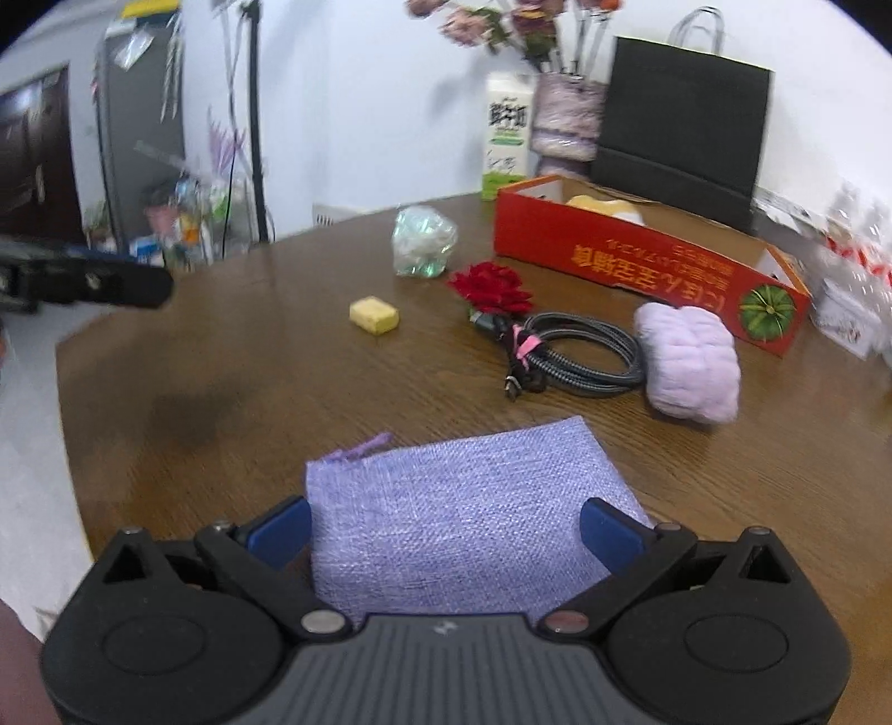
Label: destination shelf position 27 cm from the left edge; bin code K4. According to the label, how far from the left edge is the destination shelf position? The destination shelf position is 27 cm from the left edge.
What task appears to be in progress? Picking up a fabric item from a table.
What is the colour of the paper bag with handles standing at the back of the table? The paper bag is black.
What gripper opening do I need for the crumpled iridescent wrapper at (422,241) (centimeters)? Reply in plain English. 5.7 cm wide.
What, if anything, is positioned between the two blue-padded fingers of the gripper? A flat, light purple piece of fabric lies between the gripper's fingers.
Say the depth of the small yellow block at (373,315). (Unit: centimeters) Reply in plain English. I'd estimate 27.8 cm.
